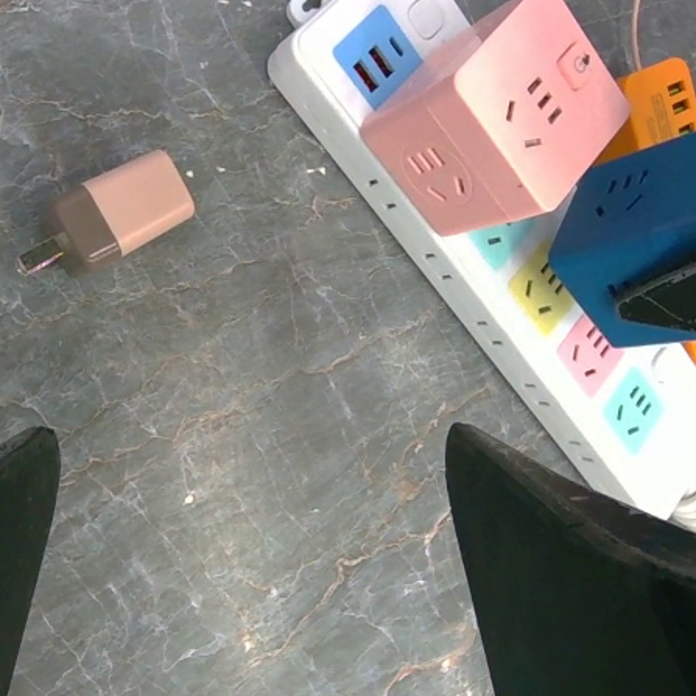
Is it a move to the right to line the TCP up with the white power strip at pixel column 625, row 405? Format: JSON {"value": true}
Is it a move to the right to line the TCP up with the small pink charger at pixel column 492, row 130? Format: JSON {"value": true}
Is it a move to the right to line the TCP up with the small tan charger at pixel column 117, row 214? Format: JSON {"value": false}
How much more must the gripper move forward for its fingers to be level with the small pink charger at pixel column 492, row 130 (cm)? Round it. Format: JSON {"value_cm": 12}
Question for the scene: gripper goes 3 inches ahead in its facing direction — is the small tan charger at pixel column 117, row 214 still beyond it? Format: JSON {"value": true}
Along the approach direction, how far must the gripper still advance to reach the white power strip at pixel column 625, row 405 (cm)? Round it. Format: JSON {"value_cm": 11}
